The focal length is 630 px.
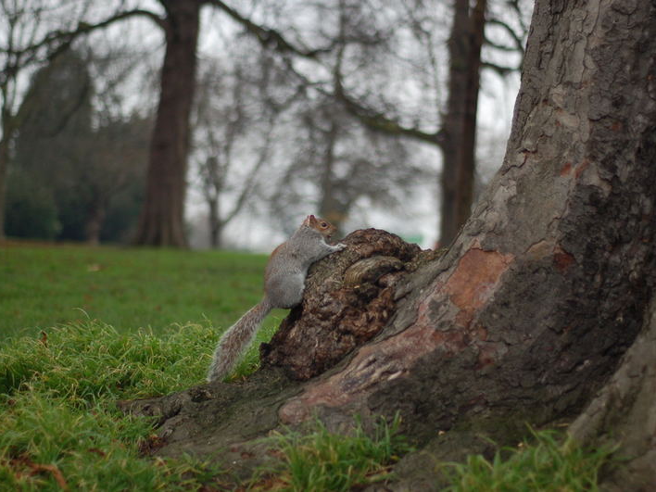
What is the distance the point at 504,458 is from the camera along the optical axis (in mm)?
2128

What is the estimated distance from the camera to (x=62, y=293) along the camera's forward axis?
633 cm

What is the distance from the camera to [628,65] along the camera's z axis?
2.23 metres

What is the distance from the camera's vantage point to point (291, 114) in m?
15.2

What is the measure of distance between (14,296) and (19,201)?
61.3 ft

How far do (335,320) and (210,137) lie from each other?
26199 mm

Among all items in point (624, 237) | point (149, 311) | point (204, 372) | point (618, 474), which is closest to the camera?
point (618, 474)

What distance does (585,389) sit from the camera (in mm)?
2240

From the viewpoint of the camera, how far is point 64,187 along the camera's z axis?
24.4m

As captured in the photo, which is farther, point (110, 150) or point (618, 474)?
point (110, 150)

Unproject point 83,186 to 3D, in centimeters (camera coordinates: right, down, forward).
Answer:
(-957, -233, 2493)

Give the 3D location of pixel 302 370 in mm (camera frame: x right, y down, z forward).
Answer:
(-109, 532, 2721)

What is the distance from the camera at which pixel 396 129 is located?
10.1m

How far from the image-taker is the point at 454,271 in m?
2.47

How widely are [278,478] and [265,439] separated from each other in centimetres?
18

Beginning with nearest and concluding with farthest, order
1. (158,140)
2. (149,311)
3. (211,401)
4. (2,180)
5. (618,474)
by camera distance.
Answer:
(618,474), (211,401), (149,311), (158,140), (2,180)

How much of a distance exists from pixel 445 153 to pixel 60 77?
12571 mm

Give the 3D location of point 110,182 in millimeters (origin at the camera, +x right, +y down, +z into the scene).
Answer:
(-8462, -2491, 24772)

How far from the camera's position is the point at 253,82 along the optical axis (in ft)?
37.4

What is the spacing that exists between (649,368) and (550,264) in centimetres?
47

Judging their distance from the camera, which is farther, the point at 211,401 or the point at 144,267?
the point at 144,267

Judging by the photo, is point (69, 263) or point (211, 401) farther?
point (69, 263)

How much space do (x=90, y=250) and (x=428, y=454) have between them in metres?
11.4
